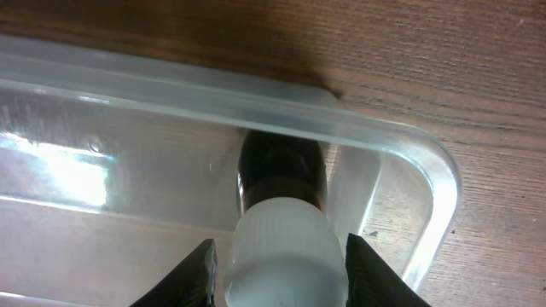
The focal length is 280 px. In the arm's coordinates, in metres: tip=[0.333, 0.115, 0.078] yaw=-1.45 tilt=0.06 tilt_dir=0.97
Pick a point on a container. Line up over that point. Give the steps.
Container: pixel (125, 126)
Going straight down, the gripper lands at: (277, 155)
Gap right in the picture ~ -0.096 m
Gap up in the picture ~ 0.017 m
Picture right, in the arm's axes = (cos(yaw), sin(yaw)) = (cos(-1.45), sin(-1.45)) = (0.121, -0.993)
Picture up, in the arm's axes = (-sin(yaw), cos(yaw)) = (0.993, 0.121)
Move = gap right * picture right + gap up * picture up = -0.096 * (0.121, -0.993) + 0.017 * (0.993, 0.121) = (0.005, 0.097) m
Goal = tip + move = (0.333, 0.115) + (0.005, 0.097) = (0.338, 0.212) m
Distance to move = sqrt(0.005**2 + 0.097**2) = 0.097 m
Lined up before the move (within 0.02 m)? 0.097 >= 0.02, so no
